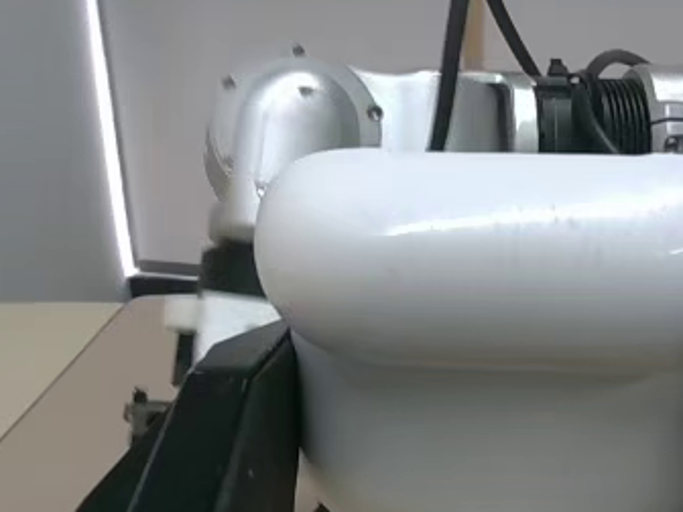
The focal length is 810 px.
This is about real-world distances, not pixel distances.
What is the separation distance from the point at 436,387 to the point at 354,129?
0.712 ft

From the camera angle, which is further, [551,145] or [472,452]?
[551,145]

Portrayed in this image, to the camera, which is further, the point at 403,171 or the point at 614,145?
the point at 614,145

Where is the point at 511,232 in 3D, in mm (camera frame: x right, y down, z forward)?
(17, -2, 77)

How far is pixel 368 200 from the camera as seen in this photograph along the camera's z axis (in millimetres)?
81

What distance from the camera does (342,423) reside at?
9.2 cm

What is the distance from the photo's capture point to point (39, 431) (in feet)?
1.690

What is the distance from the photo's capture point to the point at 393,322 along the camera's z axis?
80 millimetres

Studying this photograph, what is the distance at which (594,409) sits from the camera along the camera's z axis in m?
0.087

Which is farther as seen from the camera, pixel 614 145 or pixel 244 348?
pixel 614 145

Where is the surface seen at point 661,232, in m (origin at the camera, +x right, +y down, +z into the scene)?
(0.031, -0.002, 0.075)

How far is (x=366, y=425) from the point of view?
0.300 ft

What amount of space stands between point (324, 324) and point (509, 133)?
0.236m

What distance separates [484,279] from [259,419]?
0.027 m

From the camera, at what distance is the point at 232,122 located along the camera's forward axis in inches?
11.60

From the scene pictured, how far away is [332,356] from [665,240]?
0.121 feet

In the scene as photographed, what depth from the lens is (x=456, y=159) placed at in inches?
3.37

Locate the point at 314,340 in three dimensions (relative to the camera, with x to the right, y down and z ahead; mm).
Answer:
(-3, 9, 85)

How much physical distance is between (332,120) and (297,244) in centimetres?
21.6

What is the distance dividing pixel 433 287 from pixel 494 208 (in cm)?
1.0

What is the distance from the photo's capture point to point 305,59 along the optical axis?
304mm
